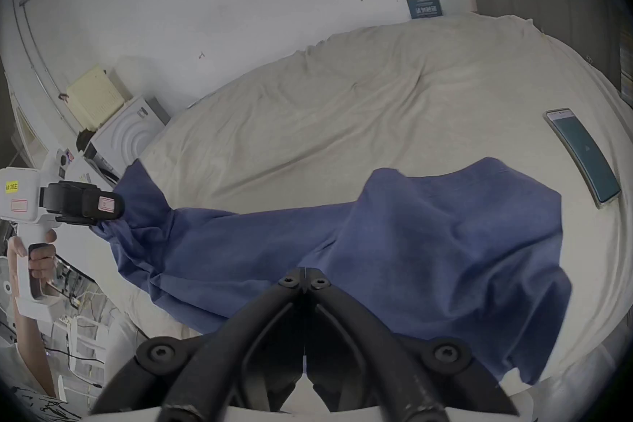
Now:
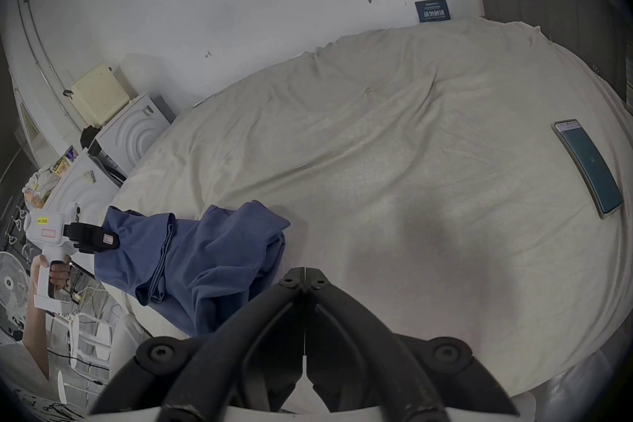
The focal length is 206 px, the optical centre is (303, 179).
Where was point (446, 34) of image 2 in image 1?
[437, 29]
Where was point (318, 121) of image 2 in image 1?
[305, 117]
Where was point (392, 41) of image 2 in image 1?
[382, 37]
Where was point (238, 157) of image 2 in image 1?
[227, 155]
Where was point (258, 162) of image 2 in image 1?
[246, 160]
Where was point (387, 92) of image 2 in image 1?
[373, 86]
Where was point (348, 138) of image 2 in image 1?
[334, 133]
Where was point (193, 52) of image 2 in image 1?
[186, 53]
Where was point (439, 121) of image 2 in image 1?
[425, 114]
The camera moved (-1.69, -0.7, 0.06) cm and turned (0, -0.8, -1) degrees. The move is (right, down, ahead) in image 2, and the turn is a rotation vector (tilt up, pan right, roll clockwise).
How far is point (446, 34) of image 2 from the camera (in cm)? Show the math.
Match in image 1: (437, 29)
Lens distortion: too large to triangulate
Depth ~ 45.8 cm
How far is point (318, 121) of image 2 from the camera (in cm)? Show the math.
Match in image 1: (305, 117)
Lens distortion: small
With the camera's turn undone = (305, 117) rotated by (0, 0.8, 1) degrees = (309, 117)
Disparity in x = 309 - 318 = -9 px, too small to triangulate
Depth ~ 37.1 cm
